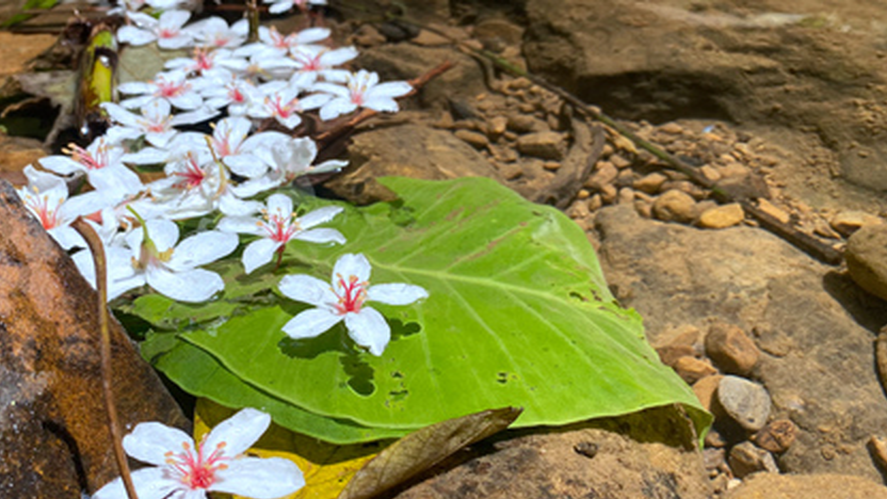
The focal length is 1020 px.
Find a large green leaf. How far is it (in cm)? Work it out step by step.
Location: (463, 329)
Opposite edges: (182, 333), (638, 320)
Size in pixels = √((638 − 182)² + (333 − 320)²) = 456 px
Actual size ≈ 13.2 cm
Distance = focal length × actual size / size in pixels = 1020 × 13.2 / 456 = 29.5 cm
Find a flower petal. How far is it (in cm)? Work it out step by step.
Location: (259, 478)
Opposite edges: (212, 485), (303, 476)
Size in pixels = √((303 − 212)² + (485 − 476)²) = 91 px
Actual size ≈ 2.2 cm
Distance = focal length × actual size / size in pixels = 1020 × 2.2 / 91 = 24.7 cm
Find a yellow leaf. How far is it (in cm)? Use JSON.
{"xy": [335, 472], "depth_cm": 26.7}
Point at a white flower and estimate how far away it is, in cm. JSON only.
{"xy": [195, 480], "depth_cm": 24.7}
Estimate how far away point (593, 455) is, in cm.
27.7
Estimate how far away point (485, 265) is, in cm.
32.2
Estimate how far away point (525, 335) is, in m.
0.294
